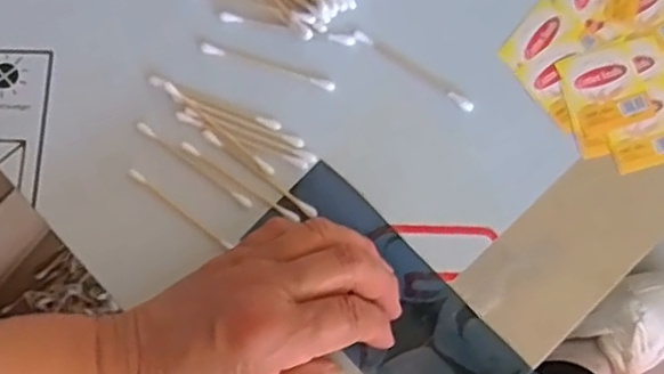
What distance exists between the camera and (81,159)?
360 mm

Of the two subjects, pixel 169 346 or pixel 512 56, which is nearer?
pixel 169 346

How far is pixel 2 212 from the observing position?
683 mm

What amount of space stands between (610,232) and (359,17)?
170 mm

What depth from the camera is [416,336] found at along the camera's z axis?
1.128 feet

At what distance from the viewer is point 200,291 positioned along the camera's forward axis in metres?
0.308

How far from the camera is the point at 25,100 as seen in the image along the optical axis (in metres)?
0.367

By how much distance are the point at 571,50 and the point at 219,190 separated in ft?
0.652

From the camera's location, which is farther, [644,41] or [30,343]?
[644,41]

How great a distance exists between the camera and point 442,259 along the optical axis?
1.158ft

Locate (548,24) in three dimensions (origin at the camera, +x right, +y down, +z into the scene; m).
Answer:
(0.116, -0.087, 0.377)

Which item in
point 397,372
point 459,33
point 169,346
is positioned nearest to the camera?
point 169,346

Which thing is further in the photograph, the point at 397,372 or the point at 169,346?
the point at 397,372

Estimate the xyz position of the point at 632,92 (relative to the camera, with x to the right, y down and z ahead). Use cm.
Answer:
(15.7, -4.9, 36.9)

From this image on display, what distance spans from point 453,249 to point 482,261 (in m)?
0.015

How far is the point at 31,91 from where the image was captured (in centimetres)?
36.8

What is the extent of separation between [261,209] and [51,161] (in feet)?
0.362

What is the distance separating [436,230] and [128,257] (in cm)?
15.4

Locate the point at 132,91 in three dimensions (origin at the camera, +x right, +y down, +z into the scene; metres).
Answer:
(-0.103, -0.049, 0.366)

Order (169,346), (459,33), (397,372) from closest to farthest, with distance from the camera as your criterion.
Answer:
(169,346), (397,372), (459,33)

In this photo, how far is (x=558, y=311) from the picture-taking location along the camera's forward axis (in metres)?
0.347

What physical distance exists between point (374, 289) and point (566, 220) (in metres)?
0.110

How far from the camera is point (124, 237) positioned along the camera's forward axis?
0.351 meters
